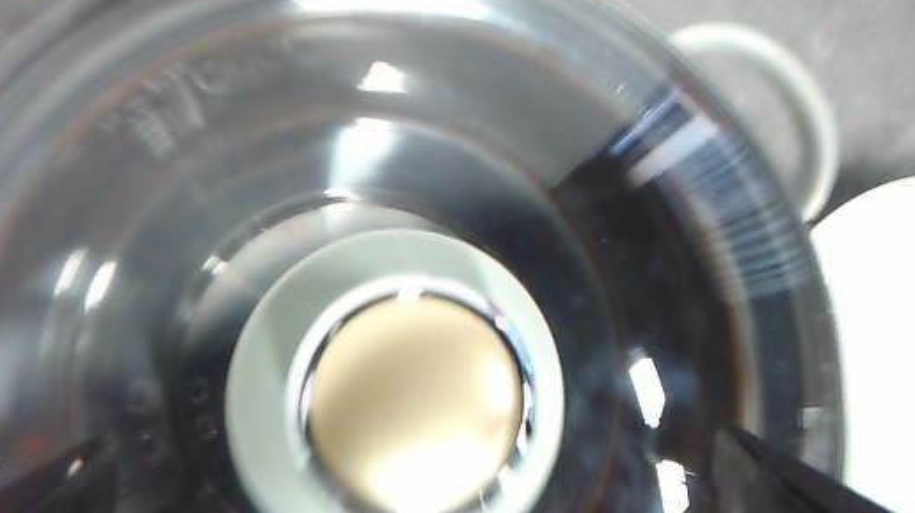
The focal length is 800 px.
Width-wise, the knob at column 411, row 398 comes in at 3.9 cm.
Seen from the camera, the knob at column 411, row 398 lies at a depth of 14.5 cm.
